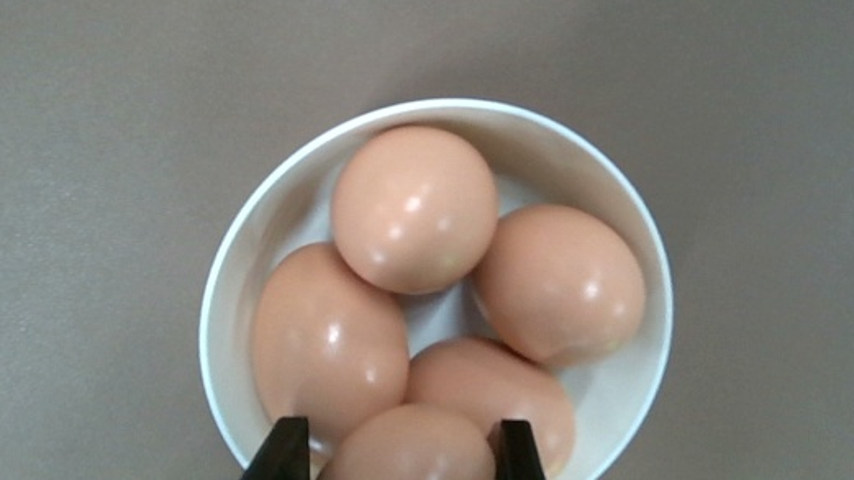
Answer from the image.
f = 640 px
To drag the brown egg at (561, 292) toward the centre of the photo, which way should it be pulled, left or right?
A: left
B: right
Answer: A
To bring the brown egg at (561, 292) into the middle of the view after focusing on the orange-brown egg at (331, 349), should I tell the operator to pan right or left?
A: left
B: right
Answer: B
